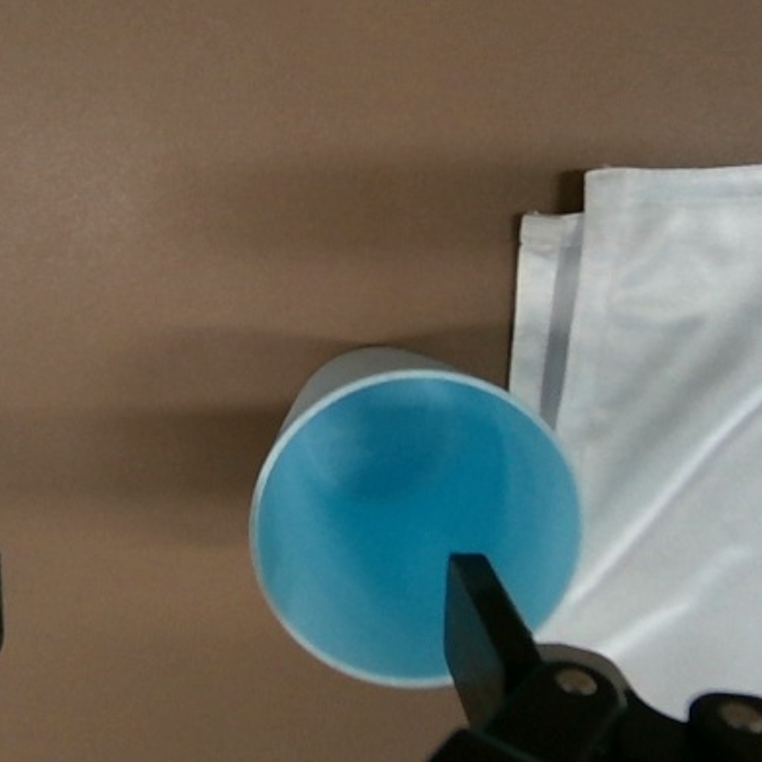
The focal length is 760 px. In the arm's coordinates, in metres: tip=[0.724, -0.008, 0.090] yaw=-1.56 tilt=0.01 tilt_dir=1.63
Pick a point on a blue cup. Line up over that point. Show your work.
Blue cup: pixel (408, 463)
Where the gripper would land: (246, 458)
Offset right in the picture ~ 0.055 m
Offset up in the picture ~ -0.003 m
Picture right, in the arm's axes = (cos(yaw), sin(yaw)) = (cos(-1.56), sin(-1.56)) = (0.011, -1.000)
Picture up, in the arm's axes = (-sin(yaw), cos(yaw)) = (1.000, 0.011)
Move = offset right * picture right + offset up * picture up = 0.055 * (0.011, -1.000) + (-0.003) * (1.000, 0.011) = (-0.002, -0.055) m
Target = tip + move = (0.724, -0.008) + (-0.002, -0.055) = (0.722, -0.063) m
Length of the move = sqrt((-0.002)**2 + (-0.055)**2) = 0.055 m
Lined up already (within 0.02 m)? 0.055 >= 0.02, so no
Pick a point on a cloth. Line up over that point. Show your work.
Cloth: pixel (704, 316)
Where the gripper would land: (246, 458)
Offset right in the picture ~ 0.152 m
Offset up in the picture ~ 0.046 m
Picture right, in the arm's axes = (cos(yaw), sin(yaw)) = (cos(-1.56), sin(-1.56)) = (0.011, -1.000)
Picture up, in the arm's axes = (-sin(yaw), cos(yaw)) = (1.000, 0.011)
Move = offset right * picture right + offset up * picture up = 0.152 * (0.011, -1.000) + 0.046 * (1.000, 0.011) = (0.048, -0.151) m
Target = tip + move = (0.724, -0.008) + (0.048, -0.151) = (0.772, -0.159) m
Length of the move = sqrt(0.048**2 + (-0.151)**2) = 0.158 m
Lined up already (within 0.02 m)? 0.158 >= 0.02, so no
